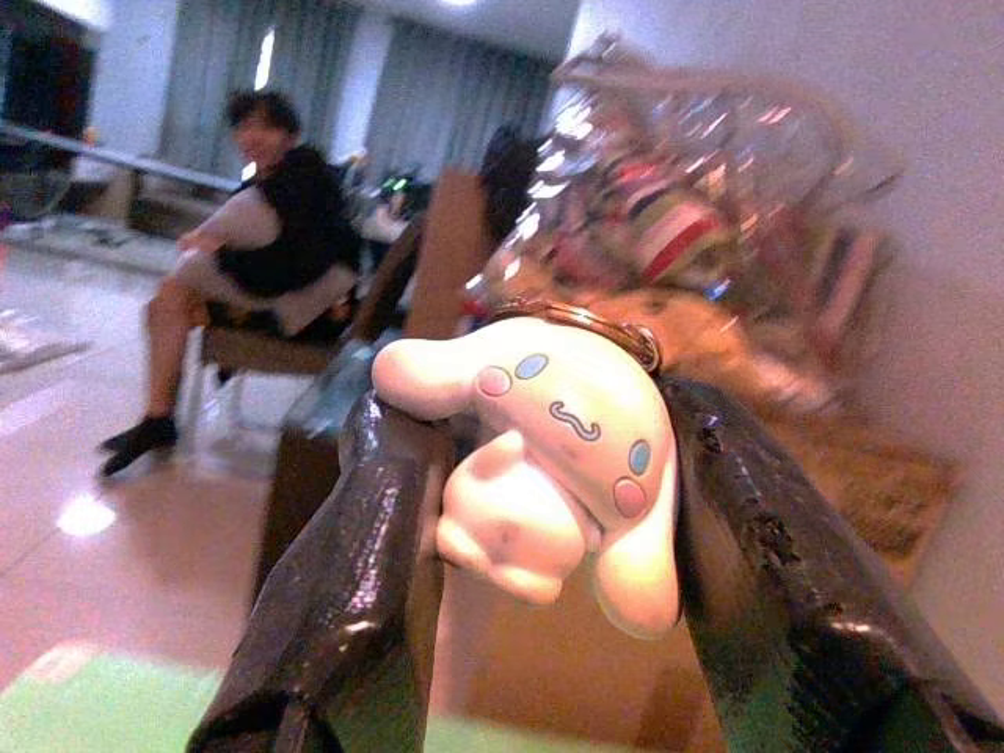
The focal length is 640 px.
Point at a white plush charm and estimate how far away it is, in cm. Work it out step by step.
Position in the image: (573, 479)
Edges: (444, 504), (675, 459)
Size in pixels = √((675 - 444)² + (504 - 459)²) = 235 px
True size ≈ 3.0 cm
Depth = focal length · true size / size in pixels = 640 · 3.0 / 235 = 8.2 cm
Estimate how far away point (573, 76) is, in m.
0.583
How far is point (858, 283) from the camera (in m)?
0.585
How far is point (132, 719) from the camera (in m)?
0.376
